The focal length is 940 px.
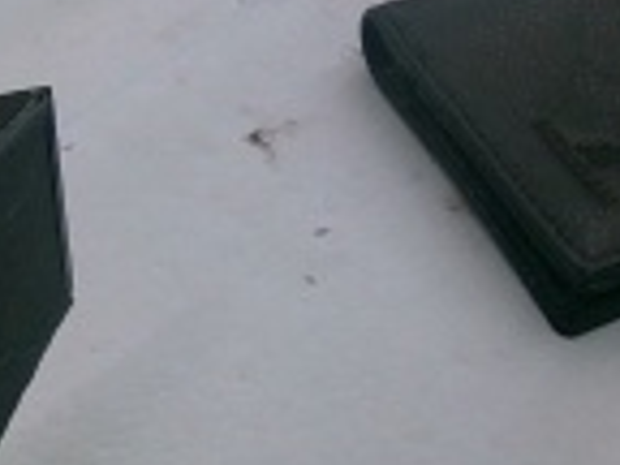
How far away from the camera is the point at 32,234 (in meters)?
0.10

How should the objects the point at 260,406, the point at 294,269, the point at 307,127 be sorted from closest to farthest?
the point at 260,406 < the point at 294,269 < the point at 307,127

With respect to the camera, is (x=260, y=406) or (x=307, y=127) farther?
(x=307, y=127)

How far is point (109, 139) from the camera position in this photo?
222mm

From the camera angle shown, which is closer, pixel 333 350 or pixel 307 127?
pixel 333 350

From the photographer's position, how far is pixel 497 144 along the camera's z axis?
0.19 metres

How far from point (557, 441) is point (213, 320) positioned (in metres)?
0.07

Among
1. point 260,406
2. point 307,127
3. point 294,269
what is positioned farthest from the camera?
point 307,127

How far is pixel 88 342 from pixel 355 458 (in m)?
0.06

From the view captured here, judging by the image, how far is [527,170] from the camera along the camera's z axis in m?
0.19

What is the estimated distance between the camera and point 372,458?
6.56 inches

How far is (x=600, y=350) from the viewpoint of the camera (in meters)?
0.18

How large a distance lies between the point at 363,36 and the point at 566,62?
0.05 metres

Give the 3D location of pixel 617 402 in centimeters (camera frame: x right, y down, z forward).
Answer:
(5.6, 3.1, 17.2)

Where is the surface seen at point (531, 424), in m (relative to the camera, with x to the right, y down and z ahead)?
(0.040, 0.034, 0.170)

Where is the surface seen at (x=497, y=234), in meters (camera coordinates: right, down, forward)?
(0.039, 0.000, 0.192)

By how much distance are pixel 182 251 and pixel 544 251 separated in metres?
0.07

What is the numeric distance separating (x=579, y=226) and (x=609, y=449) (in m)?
0.04

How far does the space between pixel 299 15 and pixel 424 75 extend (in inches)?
2.30

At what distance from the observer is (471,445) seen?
16.8cm

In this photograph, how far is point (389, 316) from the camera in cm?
18.7

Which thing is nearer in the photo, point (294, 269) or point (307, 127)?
point (294, 269)

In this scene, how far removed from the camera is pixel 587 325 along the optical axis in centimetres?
18.1
